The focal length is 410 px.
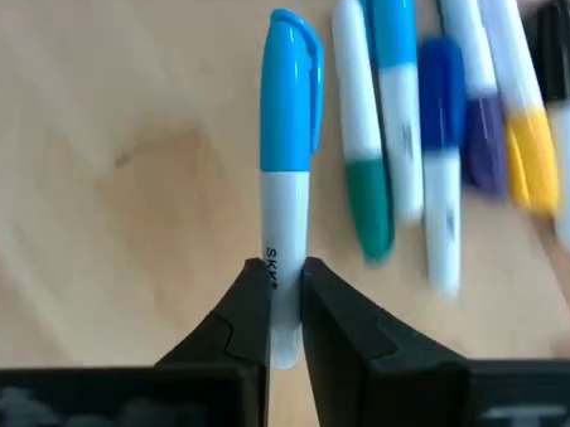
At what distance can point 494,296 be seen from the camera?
163mm

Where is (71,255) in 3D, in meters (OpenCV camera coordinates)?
(-0.079, 0.015, 0.145)

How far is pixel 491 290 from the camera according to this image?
162 millimetres

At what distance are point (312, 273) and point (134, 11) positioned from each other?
0.104 metres

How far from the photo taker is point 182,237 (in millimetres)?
147

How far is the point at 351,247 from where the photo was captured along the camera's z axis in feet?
0.505

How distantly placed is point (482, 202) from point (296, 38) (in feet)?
0.317

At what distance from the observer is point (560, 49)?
13.9cm

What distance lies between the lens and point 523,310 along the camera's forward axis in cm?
16.5

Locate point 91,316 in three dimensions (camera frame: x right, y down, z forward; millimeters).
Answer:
(-73, 39, 150)

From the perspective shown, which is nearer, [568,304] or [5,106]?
[5,106]

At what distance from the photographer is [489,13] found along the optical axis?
0.132m

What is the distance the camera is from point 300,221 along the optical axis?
10.2 centimetres

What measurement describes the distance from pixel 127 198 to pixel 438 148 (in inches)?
4.22

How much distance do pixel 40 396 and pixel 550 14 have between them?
16.9 cm

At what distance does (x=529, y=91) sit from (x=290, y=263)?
99 mm

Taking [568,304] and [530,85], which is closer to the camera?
[530,85]

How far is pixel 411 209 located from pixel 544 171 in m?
0.045

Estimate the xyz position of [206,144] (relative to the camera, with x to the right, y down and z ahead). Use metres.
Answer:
(-0.028, -0.024, 0.142)

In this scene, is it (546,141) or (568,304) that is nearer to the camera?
(546,141)

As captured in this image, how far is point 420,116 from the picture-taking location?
0.138 metres
